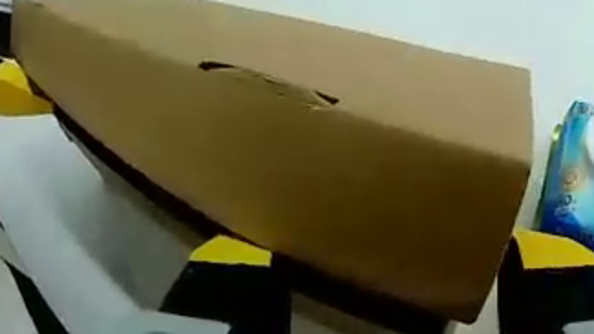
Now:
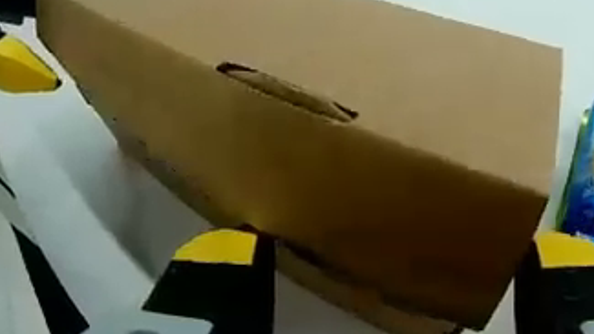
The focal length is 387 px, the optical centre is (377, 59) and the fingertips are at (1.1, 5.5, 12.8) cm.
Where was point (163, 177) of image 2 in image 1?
[146, 207]
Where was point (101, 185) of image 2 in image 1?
[87, 215]
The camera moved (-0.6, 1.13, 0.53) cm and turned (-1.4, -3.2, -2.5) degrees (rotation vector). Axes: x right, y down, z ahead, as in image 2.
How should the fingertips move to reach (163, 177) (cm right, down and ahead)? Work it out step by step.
Match in image 1: (146, 207)
Lens distortion: too large to triangulate
Estimated depth ≈ 23.0 cm
Right of the camera ≈ -14.9 cm
Down from the camera ≈ 8.3 cm
From the fingertips = (right, down, depth) - fingertips = (-14.9, 8.3, 23.0) - (1.1, 5.5, 12.8) = (-16.0, 2.8, 10.2) cm
Is that point where the fingertips would close? no
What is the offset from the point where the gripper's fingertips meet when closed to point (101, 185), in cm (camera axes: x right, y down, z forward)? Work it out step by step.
Match in image 1: (87, 215)
Lens distortion: too large to triangulate
Estimated depth ≈ 23.0 cm
Right of the camera ≈ -21.3 cm
Down from the camera ≈ 9.7 cm
From the fingertips = (right, down, depth) - fingertips = (-21.3, 9.7, 23.0) - (1.1, 5.5, 12.8) = (-22.4, 4.2, 10.2) cm
Is that point where the fingertips would close? no
